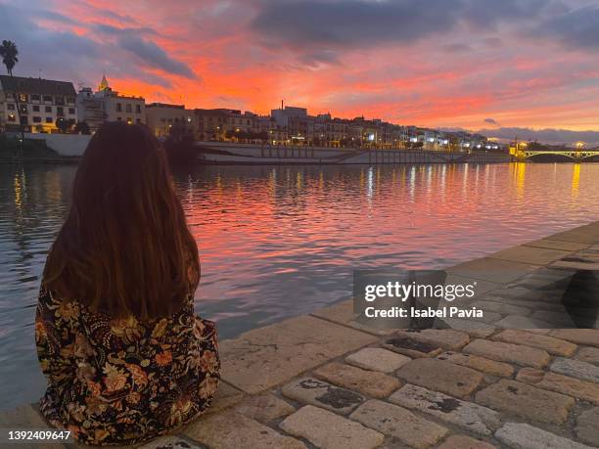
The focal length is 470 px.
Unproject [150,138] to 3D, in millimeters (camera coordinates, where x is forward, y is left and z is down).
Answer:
(2406, 765, -441)

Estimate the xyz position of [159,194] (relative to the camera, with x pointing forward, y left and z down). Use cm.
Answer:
(241, 72, -16)

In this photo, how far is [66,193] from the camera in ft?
90.8

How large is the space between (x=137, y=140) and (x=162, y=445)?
1675 mm

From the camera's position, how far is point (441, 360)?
3.74 metres

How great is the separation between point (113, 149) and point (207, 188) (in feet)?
107

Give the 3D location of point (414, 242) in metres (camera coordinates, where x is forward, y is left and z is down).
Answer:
(12.99, -3.18, 0.49)

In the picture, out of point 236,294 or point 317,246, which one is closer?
point 236,294

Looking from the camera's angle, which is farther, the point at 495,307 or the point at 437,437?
the point at 495,307

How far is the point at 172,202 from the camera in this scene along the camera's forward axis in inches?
97.0

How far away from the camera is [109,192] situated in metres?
2.29

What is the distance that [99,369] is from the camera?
249cm

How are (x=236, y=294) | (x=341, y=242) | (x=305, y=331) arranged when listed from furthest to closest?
(x=341, y=242) → (x=236, y=294) → (x=305, y=331)

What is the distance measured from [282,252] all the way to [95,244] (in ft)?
30.6

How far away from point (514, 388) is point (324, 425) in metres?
1.41

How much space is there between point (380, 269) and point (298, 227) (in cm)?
619

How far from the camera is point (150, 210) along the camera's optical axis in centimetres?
236

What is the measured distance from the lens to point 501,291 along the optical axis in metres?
5.78

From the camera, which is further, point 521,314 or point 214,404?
point 521,314

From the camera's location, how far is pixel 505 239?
1385cm

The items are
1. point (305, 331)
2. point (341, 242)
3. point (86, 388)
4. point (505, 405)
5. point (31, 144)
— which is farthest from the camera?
point (31, 144)

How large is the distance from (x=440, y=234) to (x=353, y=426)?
40.4 ft

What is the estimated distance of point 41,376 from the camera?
5.36 m
